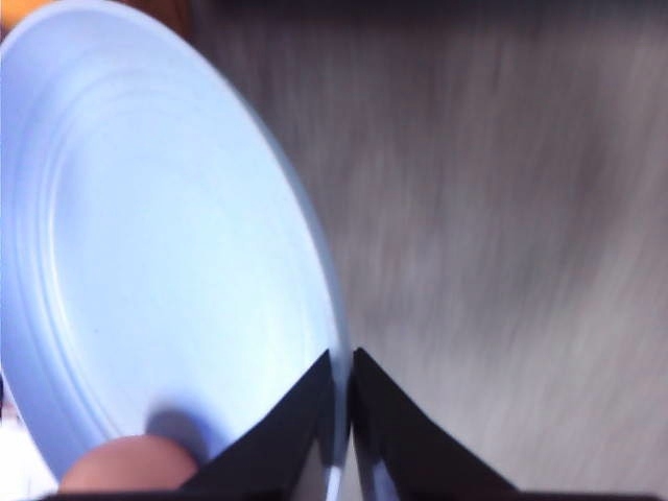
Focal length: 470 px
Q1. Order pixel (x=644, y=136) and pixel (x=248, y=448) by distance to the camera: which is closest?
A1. pixel (x=248, y=448)

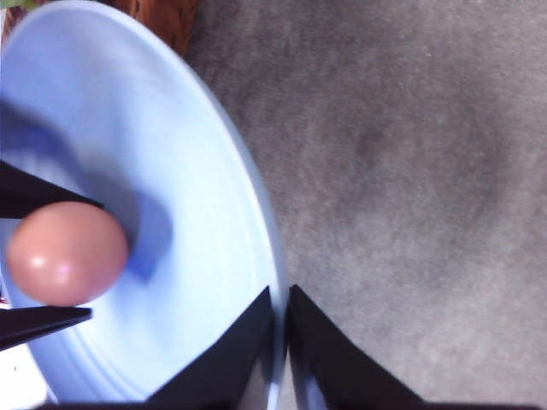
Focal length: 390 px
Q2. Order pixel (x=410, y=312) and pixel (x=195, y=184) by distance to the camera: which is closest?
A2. pixel (x=195, y=184)

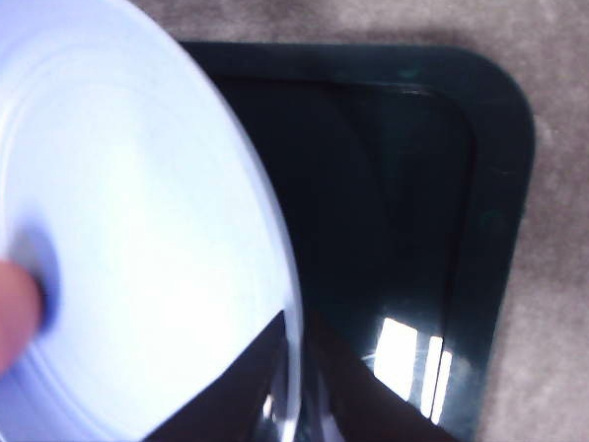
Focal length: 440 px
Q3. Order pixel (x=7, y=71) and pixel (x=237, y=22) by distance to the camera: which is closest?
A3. pixel (x=237, y=22)

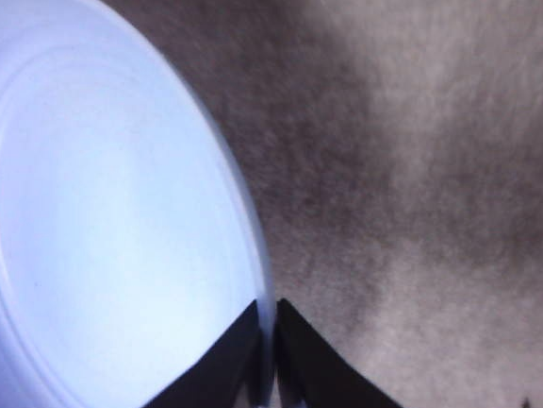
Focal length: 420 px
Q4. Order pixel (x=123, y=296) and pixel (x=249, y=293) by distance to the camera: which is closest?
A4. pixel (x=249, y=293)

